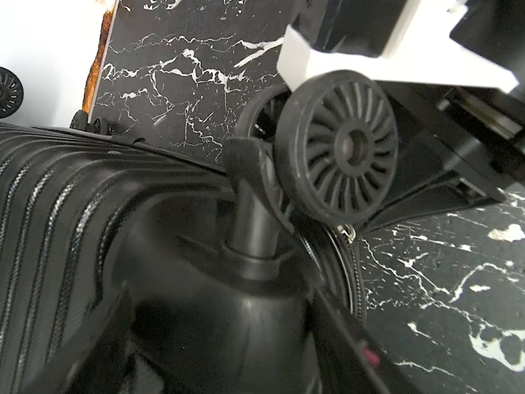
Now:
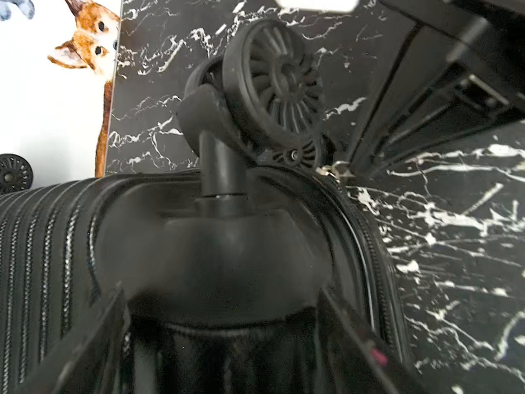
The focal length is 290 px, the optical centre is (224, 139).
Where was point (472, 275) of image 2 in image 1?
[444, 232]
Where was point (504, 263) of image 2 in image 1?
[474, 224]
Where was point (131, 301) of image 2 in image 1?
moved
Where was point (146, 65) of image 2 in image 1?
[154, 0]
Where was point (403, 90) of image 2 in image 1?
moved
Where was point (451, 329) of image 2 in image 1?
[417, 275]
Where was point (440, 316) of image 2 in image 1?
[409, 264]
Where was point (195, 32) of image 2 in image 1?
out of view
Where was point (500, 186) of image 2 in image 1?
moved
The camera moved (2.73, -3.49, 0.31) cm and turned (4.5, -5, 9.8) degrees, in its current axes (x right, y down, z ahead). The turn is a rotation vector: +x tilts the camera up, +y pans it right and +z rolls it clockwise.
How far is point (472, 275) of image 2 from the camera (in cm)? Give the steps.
Match in image 1: (444, 232)
Lens distortion: small, but non-square pixels can throw off triangulation
Estimated depth ~ 19.6 cm
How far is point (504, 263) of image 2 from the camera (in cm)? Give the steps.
Match in image 1: (474, 224)
Lens distortion: small, but non-square pixels can throw off triangulation
Estimated depth ~ 18.8 cm
